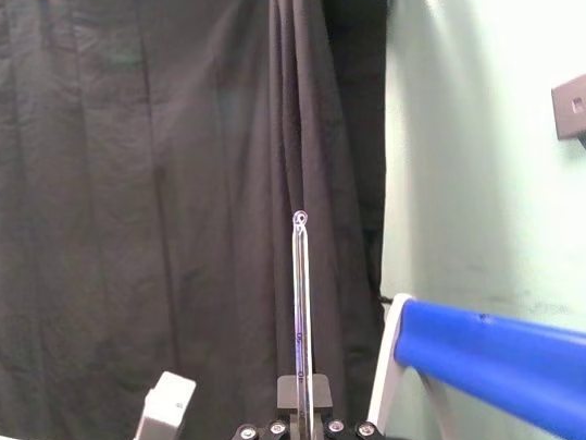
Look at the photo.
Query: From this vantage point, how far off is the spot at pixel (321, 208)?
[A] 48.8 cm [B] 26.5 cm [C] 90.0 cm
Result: [C] 90.0 cm
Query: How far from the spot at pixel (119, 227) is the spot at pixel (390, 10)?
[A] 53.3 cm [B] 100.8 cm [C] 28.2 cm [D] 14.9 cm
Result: [B] 100.8 cm
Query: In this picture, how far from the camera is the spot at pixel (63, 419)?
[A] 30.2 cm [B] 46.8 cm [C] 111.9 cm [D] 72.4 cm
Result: [C] 111.9 cm
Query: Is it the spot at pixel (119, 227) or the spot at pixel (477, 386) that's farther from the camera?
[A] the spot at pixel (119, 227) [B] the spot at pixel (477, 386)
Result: [A] the spot at pixel (119, 227)
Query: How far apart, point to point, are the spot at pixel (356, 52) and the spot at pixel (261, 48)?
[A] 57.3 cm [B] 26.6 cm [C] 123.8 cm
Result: [B] 26.6 cm
